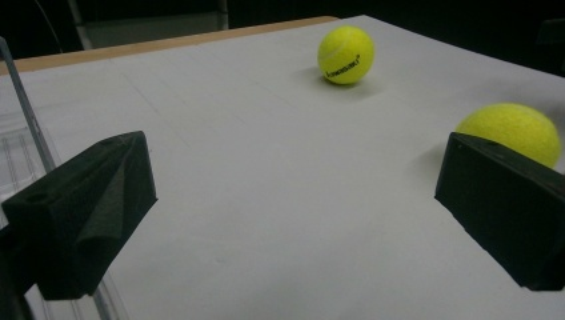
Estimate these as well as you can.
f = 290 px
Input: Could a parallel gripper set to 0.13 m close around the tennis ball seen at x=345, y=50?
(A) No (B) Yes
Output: B
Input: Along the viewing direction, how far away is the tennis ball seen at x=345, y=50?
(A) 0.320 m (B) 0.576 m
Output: A
